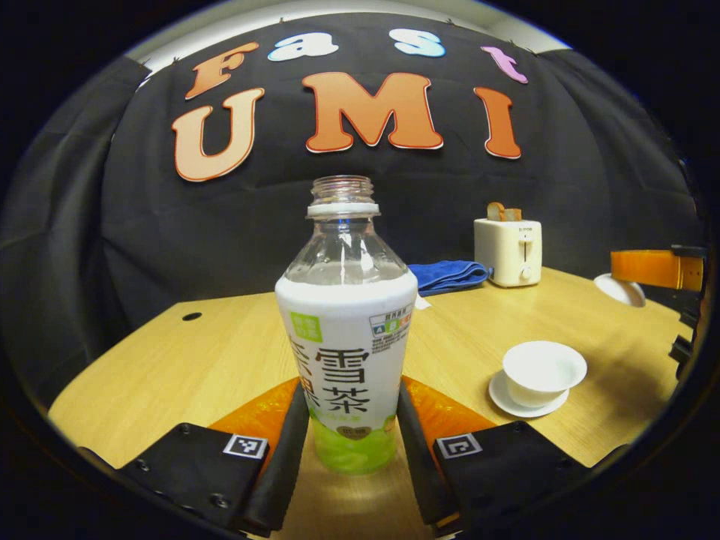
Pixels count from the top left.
Prompt: What's the distance from my viewpoint to pixel (483,301)?
Response: 15.5 in

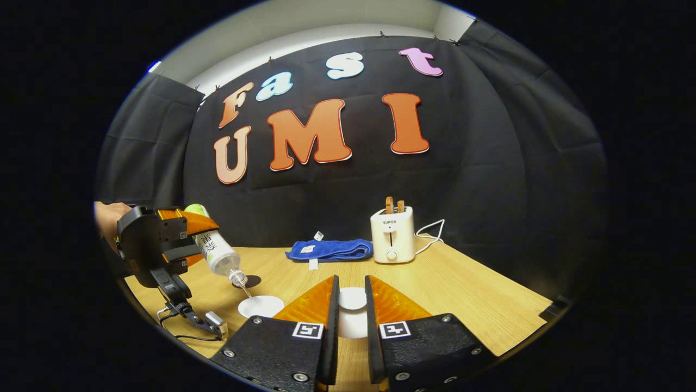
Prompt: What's the distance from my viewpoint to pixel (299,148)?
Response: 26.3 in

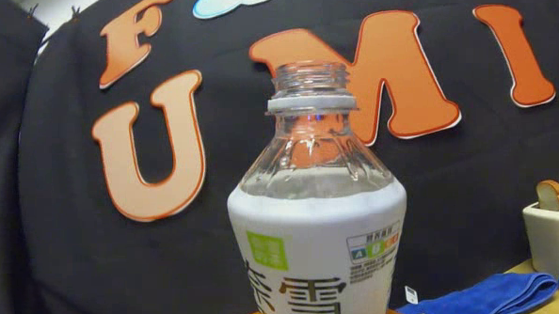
Prompt: What's the distance from my viewpoint to the bottle at (320,251)?
Response: 2.9 in

